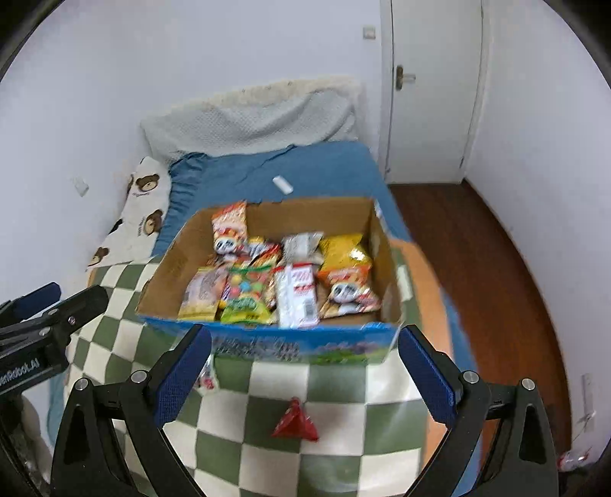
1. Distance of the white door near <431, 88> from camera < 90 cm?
No.
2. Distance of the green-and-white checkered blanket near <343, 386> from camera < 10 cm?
No.
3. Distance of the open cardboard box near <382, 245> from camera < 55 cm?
Yes.
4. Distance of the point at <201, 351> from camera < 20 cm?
Yes.
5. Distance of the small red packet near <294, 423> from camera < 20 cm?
No.
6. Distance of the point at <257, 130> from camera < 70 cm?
No.
